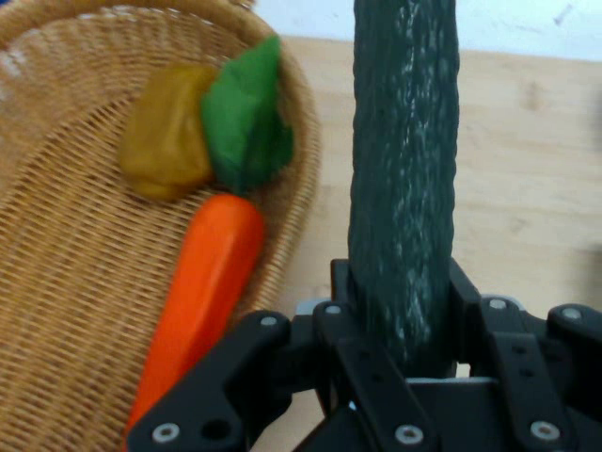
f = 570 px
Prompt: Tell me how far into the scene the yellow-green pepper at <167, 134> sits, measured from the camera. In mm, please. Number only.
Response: 336

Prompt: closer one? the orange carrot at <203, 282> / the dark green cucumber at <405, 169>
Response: dark green cucumber

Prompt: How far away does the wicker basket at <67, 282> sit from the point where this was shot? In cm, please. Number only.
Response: 36.9

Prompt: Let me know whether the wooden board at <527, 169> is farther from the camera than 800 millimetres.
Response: No

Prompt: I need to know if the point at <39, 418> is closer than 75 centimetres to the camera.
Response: Yes

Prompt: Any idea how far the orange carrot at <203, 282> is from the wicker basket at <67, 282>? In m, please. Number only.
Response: 0.107

